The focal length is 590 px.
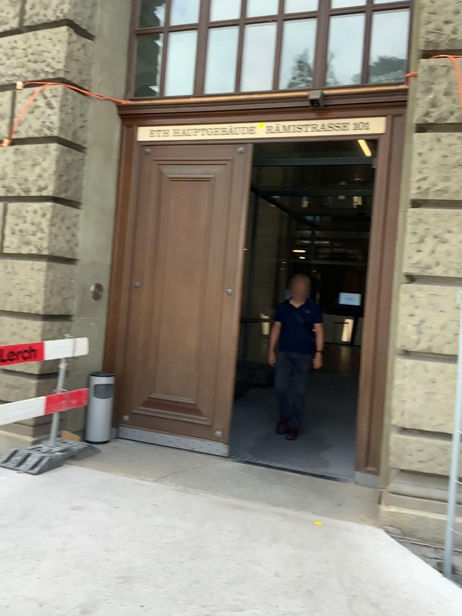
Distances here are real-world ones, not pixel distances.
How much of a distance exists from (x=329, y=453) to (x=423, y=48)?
3.21 m

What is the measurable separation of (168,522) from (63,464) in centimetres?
130

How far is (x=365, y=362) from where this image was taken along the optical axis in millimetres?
4836

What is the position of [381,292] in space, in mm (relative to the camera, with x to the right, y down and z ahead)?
(1202, -122, 4710)

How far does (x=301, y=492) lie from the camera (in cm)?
440

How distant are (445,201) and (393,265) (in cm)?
62

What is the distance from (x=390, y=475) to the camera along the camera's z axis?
158 inches

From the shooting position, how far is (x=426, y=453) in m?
3.93

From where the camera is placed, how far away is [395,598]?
10.1 ft

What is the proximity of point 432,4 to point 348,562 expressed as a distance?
3588 millimetres

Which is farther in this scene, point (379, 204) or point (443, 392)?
point (379, 204)

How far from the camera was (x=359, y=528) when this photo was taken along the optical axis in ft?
12.5

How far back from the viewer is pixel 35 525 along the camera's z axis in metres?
3.61

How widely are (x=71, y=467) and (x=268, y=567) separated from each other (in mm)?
1965

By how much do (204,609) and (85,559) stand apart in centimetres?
76

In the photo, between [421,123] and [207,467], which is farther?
[207,467]

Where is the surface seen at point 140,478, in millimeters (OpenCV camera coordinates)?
(-679, 1282, 4492)

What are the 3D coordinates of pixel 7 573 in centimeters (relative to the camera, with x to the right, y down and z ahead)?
(-114, 135, 306)

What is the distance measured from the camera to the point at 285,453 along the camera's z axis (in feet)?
16.5

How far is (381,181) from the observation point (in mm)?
4968

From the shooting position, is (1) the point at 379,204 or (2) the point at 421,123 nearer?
(2) the point at 421,123
